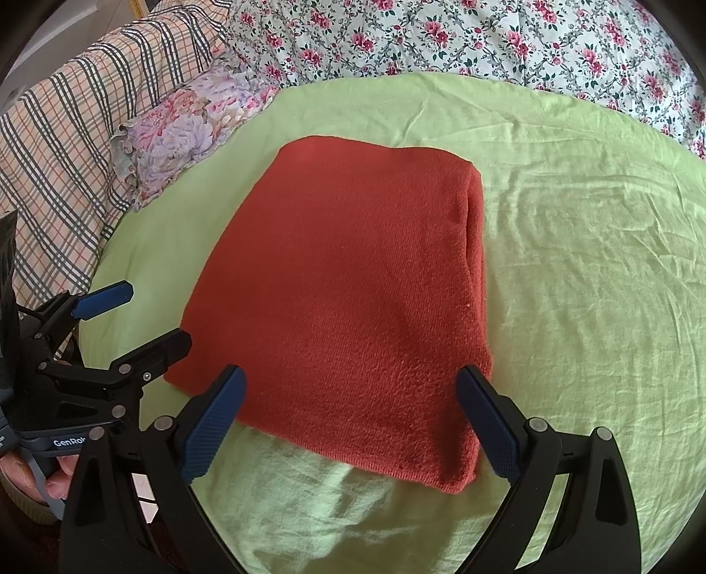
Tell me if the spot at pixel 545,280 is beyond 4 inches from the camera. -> Yes.
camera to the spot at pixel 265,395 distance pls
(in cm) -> Looks like 15.3 centimetres.
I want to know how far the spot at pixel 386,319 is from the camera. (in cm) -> Estimated at 16.0 centimetres.
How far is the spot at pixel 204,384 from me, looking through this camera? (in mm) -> Maybe 173 millimetres.
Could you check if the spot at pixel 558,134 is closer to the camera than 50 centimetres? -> Yes.
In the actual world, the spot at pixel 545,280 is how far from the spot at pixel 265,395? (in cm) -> Just about 21.9 centimetres.
